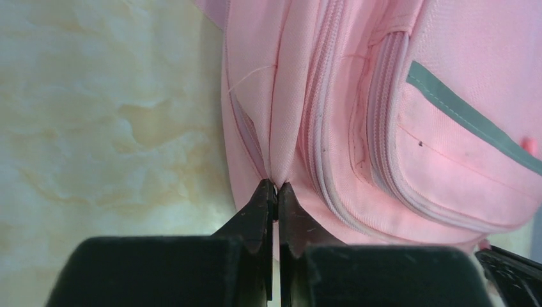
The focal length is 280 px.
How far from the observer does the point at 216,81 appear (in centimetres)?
19.5

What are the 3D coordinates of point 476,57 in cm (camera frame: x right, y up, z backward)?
(13.1, 6.2, -17.7)

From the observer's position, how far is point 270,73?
12.2cm

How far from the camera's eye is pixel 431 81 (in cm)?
16.1

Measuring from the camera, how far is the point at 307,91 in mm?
121

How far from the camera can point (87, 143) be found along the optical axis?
156 mm

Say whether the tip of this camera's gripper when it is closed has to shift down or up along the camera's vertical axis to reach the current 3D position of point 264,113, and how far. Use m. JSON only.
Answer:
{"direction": "up", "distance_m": 0.037}

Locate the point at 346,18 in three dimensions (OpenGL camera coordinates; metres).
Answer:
(0.030, 0.057, -0.115)

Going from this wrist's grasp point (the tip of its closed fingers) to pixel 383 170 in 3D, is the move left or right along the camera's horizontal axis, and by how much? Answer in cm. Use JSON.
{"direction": "right", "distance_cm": 5.6}

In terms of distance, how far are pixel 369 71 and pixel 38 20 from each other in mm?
171

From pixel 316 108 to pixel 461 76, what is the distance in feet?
0.39

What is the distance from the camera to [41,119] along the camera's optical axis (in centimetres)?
14.4

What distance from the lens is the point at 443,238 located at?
0.647ft

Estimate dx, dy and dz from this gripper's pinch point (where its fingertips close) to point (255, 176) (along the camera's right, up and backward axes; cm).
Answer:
(-1.1, 0.6, -0.9)

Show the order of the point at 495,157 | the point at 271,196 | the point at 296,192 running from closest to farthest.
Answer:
the point at 271,196 → the point at 296,192 → the point at 495,157

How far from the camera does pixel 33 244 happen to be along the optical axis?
14.6cm

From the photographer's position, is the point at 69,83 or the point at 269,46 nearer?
the point at 269,46

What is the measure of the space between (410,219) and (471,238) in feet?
0.26

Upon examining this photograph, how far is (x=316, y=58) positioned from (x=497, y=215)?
0.19 m

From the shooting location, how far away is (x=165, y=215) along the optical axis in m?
0.18

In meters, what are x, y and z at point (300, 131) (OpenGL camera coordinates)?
(0.011, 0.010, -0.130)

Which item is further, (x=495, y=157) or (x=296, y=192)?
(x=495, y=157)

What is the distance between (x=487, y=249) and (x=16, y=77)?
1.231 feet

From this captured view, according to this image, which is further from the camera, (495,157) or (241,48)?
(495,157)

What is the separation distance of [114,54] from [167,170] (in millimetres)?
76

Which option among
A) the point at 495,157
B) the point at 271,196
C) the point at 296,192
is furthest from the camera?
the point at 495,157

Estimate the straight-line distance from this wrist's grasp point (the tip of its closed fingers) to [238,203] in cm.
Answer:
5.9
